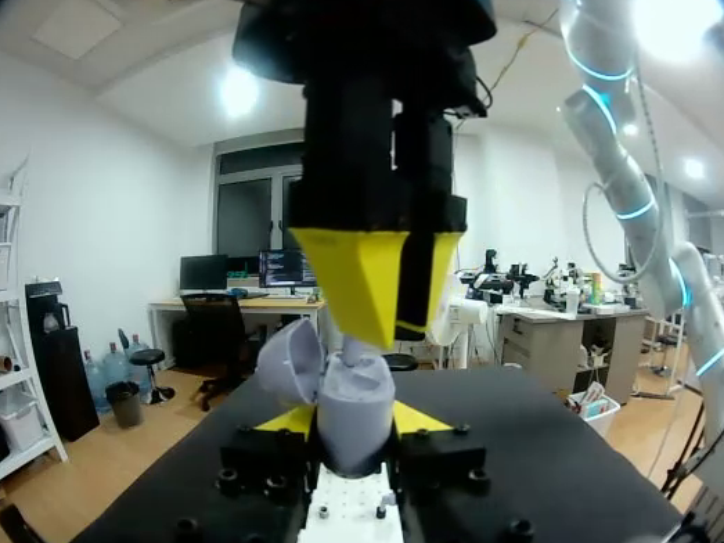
Prompt: Distance of pixel 241,287 from the lens?
(1) 10.76 metres
(2) 2.78 metres
(3) 5.47 metres
(4) 21.17 metres
Response: (2)

Prompt: Estimate the distance between the camera and pixel 505,403.
(1) 0.96 metres
(2) 0.23 metres
(3) 0.47 metres
(4) 0.11 metres
Response: (3)

Prompt: I'd like the distance from the camera to pixel 187,391.
(1) 0.44 metres
(2) 1.95 metres
(3) 0.21 metres
(4) 0.93 metres
Response: (2)

Prompt: how far between pixel 511,79 and pixel 582,358
(1) 1.21 metres
(2) 2.07 metres
(3) 0.41 metres
(4) 0.71 metres
Response: (2)

Prompt: Can you see whether pixel 195,234 or pixel 508,346 is farther from the camera?
(1) pixel 508,346
(2) pixel 195,234
Response: (2)

